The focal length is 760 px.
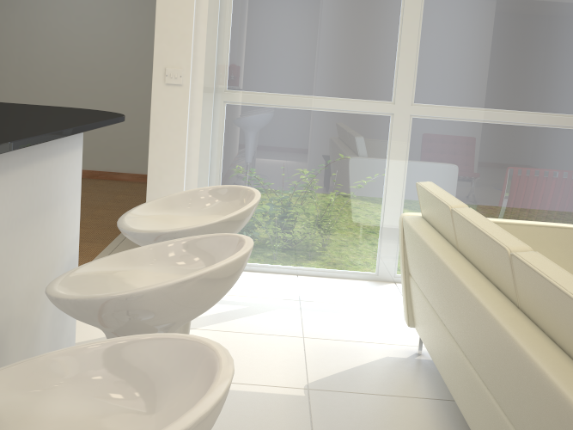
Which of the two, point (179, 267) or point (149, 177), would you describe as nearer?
point (179, 267)

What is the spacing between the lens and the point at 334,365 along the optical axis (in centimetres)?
378

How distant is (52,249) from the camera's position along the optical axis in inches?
85.3

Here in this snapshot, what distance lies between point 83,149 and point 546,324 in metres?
8.04

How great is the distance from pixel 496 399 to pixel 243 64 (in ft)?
11.2

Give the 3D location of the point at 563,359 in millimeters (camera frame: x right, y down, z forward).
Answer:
(674, 351, 1890)

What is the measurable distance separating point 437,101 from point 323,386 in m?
2.52

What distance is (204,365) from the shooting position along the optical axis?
1007mm

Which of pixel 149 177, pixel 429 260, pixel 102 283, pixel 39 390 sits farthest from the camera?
pixel 149 177

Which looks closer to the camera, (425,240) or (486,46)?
(425,240)

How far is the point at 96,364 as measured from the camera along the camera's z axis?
112 cm

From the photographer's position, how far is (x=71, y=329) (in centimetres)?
246

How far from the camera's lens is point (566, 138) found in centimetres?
534

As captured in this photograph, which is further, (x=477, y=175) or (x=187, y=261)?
(x=477, y=175)

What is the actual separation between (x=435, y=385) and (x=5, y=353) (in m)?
2.32

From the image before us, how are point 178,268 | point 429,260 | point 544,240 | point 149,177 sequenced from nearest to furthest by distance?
point 178,268 < point 429,260 < point 544,240 < point 149,177

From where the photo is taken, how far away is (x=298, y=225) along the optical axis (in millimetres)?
5425

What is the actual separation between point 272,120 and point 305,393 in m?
2.38

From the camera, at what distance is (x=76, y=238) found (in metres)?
2.42

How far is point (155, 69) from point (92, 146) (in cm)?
454

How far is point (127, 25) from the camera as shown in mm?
9088

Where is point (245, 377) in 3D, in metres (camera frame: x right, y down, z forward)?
(-0.19, 0.75, 3.53)

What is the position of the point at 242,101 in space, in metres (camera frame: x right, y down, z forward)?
(-0.31, -0.79, 5.26)
